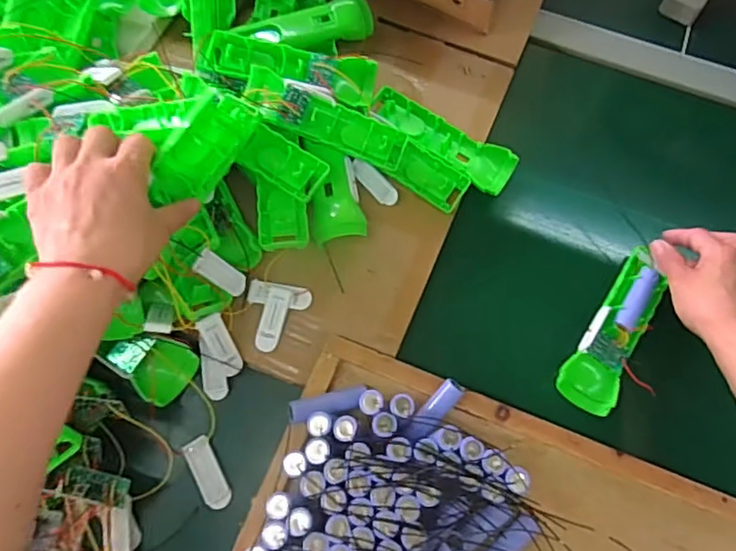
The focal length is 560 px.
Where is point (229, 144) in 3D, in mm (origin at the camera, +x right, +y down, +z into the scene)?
(-105, -102, 429)

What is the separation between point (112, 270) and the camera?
0.345 m

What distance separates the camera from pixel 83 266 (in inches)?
13.26

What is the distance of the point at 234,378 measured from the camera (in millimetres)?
520

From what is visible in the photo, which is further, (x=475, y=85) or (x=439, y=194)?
(x=475, y=85)

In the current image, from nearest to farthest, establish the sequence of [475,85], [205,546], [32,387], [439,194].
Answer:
[32,387]
[205,546]
[439,194]
[475,85]

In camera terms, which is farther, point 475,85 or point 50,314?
point 475,85

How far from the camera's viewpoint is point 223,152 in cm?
43.0

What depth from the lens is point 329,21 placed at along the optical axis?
58.9cm

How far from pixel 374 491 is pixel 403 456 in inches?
1.23

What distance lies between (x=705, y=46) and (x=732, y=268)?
346 millimetres

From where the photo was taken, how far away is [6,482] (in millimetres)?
293

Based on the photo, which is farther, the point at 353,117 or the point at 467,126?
the point at 467,126

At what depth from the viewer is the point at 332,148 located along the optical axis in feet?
1.745

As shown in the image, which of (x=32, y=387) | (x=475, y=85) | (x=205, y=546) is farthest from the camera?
(x=475, y=85)

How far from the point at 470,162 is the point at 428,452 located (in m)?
0.294

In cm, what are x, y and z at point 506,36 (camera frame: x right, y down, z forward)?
(16.1, -27.7, 60.9)

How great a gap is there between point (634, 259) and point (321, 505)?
0.358 metres

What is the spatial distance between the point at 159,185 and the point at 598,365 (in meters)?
0.395

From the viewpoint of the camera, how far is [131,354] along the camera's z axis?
50.5cm

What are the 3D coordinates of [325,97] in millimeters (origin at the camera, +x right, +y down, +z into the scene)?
(-40, -172, 525)

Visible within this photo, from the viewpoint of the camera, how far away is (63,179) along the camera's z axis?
0.364 meters

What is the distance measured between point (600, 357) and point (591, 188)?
0.677 metres
